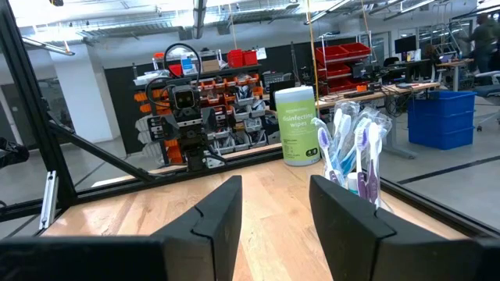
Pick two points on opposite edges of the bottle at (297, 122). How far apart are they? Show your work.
Real size ≈ 21.2 cm
Opposite edges: (292, 88), (304, 165)
Size in the image = √((304 − 292)² + (165 − 88)²) = 78 px
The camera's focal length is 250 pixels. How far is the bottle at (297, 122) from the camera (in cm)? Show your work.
Depth = focal length × real size / size in the image = 250 × 21.2 / 78 = 67.9 cm
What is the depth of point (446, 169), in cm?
236.8
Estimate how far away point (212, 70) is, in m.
2.30
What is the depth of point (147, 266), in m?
0.04
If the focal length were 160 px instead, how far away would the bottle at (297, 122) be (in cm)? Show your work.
Depth = focal length × real size / size in the image = 160 × 21.2 / 78 = 43.5 cm
